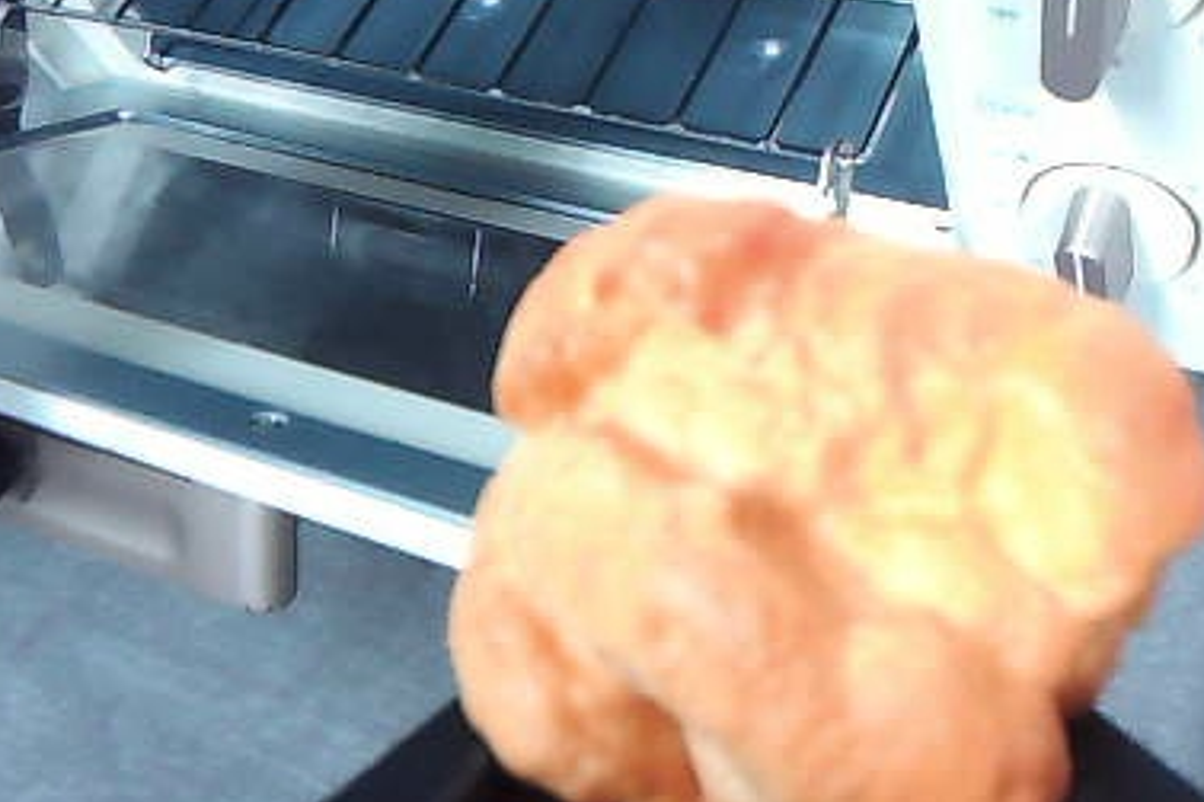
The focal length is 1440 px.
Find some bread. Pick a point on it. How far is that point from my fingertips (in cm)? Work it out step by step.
Where the fingertips would meet: pixel (768, 702), depth ≈ 12.3 cm
Bread: pixel (828, 557), depth ≈ 9.5 cm
Ahead = object depth - fingertip depth = 9.5 - 12.3 = -2.8 cm
Right of the fingertips ≈ 0.4 cm
Down from the fingertips ≈ -1.6 cm
Straight-line distance = sqrt(ahead^2 + right^2 + down^2) = sqrt((-2.8)^2 + 0.4^2 + (-1.6)^2) = 3.2 cm
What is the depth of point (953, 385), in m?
0.099
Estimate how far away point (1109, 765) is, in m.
0.099
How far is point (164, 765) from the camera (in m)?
0.365
